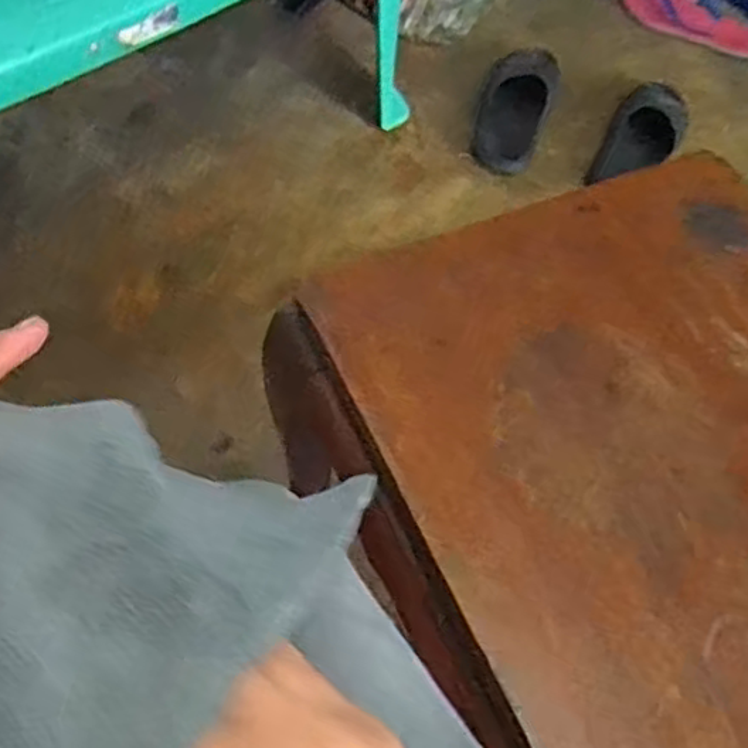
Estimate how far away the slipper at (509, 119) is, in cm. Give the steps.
Edge pixels: (538, 48), (491, 172)
Physical size parallel to the image plane ≈ 22.3 cm
Apparent size = √((538 - 491)² + (172 - 48)²) = 133 px
Focal length ≈ 810 px
Distance from the camera = focal length × physical size / apparent size = 810 × 22.3 / 133 = 135.8 cm
